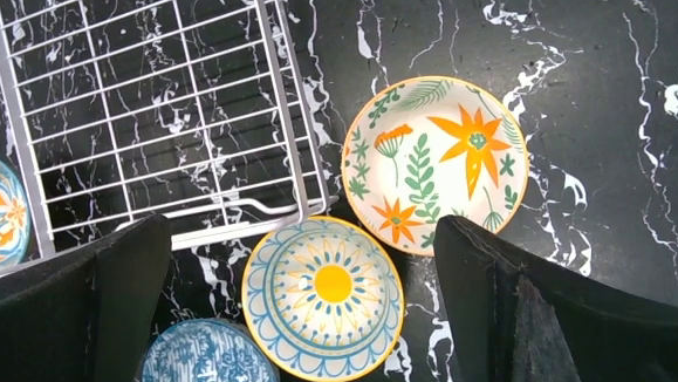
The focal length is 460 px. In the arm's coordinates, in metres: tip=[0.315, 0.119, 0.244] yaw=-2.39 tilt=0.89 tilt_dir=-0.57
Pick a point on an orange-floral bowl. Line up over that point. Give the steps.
Orange-floral bowl: pixel (435, 163)
Going straight down, the gripper lands at: (391, 185)
Error right in the image ≈ 0.033 m
Error up in the image ≈ 0.017 m
Image right, in the arm's axes = (cos(yaw), sin(yaw)) = (cos(-2.39), sin(-2.39)) = (-0.731, -0.683)
Image up, in the arm's axes = (-sin(yaw), cos(yaw)) = (0.683, -0.731)
Move = error right × image right + error up × image up = 0.033 × (-0.731, -0.683) + 0.017 × (0.683, -0.731) = (-0.013, -0.035) m
Goal = tip + move = (0.315, 0.119) + (-0.013, -0.035) = (0.302, 0.084) m
Length of the move = √((-0.013)² + (-0.035)²) = 0.037 m
Lined up to begin with (within 0.02 m)? 0.037 ≥ 0.02, so no
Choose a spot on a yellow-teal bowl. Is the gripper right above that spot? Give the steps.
Yellow-teal bowl: pixel (323, 297)
Going straight down, the gripper lands at: (391, 185)
Error right in the image ≈ -0.056 m
Error up in the image ≈ -0.093 m
Image right, in the arm's axes = (cos(yaw), sin(yaw)) = (cos(-2.39), sin(-2.39)) = (-0.731, -0.683)
Image up, in the arm's axes = (-sin(yaw), cos(yaw)) = (0.683, -0.731)
Move = error right × image right + error up × image up = -0.056 × (-0.731, -0.683) + (-0.093) × (0.683, -0.731) = (-0.023, 0.106) m
Goal = tip + move = (0.315, 0.119) + (-0.023, 0.106) = (0.292, 0.225) m
Length of the move = √((-0.023)² + 0.106²) = 0.108 m
Lined up (within 0.02 m)? 0.108 ≥ 0.02, so no
